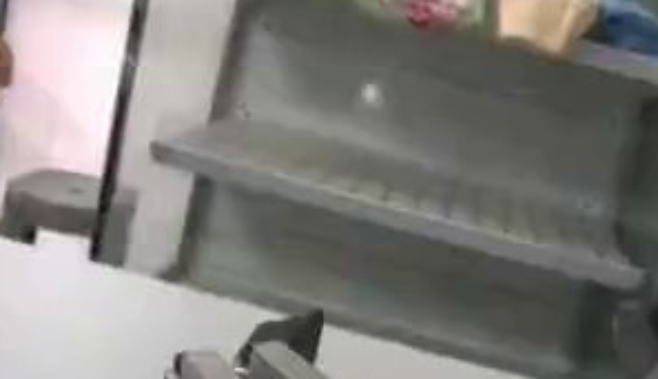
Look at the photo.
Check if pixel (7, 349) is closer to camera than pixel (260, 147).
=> yep
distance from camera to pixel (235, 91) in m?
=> roughly 1.71 m
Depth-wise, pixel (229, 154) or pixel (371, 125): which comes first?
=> pixel (229, 154)
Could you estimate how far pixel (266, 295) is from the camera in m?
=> roughly 1.75 m
